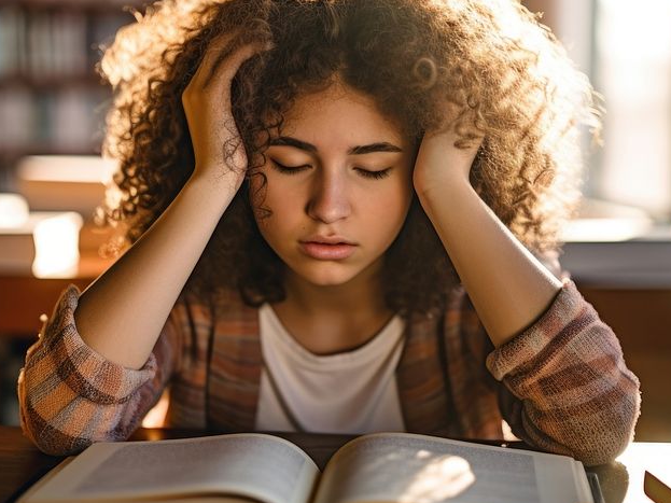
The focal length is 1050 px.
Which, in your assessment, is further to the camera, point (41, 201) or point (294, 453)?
point (41, 201)

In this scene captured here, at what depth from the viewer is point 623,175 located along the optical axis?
460cm

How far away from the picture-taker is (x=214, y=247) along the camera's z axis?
1.28 meters

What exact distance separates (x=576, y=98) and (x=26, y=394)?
902 mm

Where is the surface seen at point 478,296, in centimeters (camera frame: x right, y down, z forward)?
(14, 5, 106)

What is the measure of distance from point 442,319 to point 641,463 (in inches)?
14.1

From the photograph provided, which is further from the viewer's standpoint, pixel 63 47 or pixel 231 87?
pixel 63 47

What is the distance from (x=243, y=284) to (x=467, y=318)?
28cm

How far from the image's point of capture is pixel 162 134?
1.27m

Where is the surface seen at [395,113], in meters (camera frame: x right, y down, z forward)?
(0.06, -0.15, 1.12)

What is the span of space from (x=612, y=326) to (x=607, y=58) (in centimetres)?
294

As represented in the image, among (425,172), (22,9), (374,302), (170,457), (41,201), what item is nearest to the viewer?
(170,457)

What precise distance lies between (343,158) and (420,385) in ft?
1.09

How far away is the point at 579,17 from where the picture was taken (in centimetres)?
341

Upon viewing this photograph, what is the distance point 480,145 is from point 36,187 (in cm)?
148

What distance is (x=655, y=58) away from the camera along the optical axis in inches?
153

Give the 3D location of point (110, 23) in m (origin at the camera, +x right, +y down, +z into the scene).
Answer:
(-0.99, -1.01, 4.60)

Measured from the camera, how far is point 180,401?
4.27 feet

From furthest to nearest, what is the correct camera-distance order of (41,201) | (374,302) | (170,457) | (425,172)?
(41,201)
(374,302)
(425,172)
(170,457)

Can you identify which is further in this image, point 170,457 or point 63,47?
point 63,47

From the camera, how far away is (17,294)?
164cm

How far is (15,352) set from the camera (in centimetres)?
258

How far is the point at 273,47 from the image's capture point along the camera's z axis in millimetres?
1133
